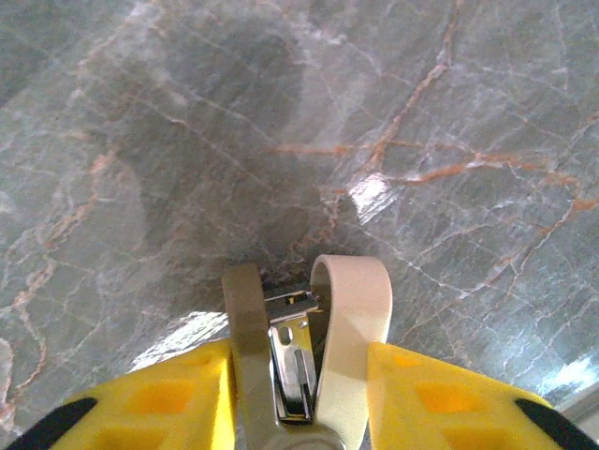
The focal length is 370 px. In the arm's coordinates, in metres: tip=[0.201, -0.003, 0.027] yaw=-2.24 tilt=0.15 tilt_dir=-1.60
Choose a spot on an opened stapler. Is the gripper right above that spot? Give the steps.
Opened stapler: at (295, 367)
Where the gripper would land: (304, 359)
Offset right in the image ≈ -0.002 m
Offset up in the image ≈ 0.001 m
Image right, in the arm's axes = (cos(yaw), sin(yaw)) = (cos(-2.24), sin(-2.24)) = (-0.620, -0.784)
Image up, in the arm's axes = (-sin(yaw), cos(yaw)) = (0.784, -0.620)
Move = offset right × image right + offset up × image up = -0.002 × (-0.620, -0.784) + 0.001 × (0.784, -0.620) = (0.002, 0.001) m
Goal = tip + move = (0.201, -0.003) + (0.002, 0.001) = (0.203, -0.002) m
Length of the move = √(0.002² + 0.001²) = 0.002 m
Lined up (within 0.02 m)? 0.002 < 0.02, so yes
